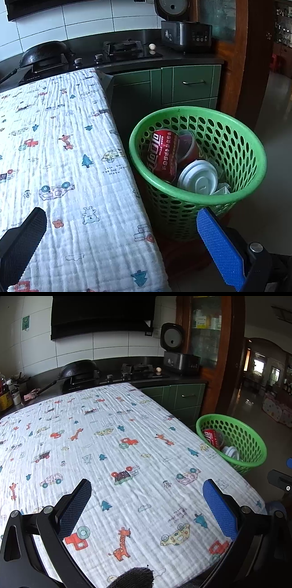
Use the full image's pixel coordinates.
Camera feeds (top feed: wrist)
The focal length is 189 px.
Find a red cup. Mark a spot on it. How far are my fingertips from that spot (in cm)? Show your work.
Where the fingertips would meet: pixel (121, 208), depth ≈ 12.9 cm
Red cup: pixel (162, 156), depth ≈ 35.4 cm
Forward = object depth − fingertip depth = 35.4 − 12.9 = 22.5 cm
Right of the fingertips ≈ 8.0 cm
Down from the fingertips ≈ -3.6 cm
Distance = √(forward² + right² + down²) = √(22.5² + 8.0² + (-3.6)²) = 24.1 cm
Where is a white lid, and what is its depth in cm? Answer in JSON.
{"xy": [197, 177], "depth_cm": 33.6}
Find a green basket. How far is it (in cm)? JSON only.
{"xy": [252, 144], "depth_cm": 31.5}
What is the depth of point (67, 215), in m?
0.220
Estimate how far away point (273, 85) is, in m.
2.475
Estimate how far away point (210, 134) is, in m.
0.426
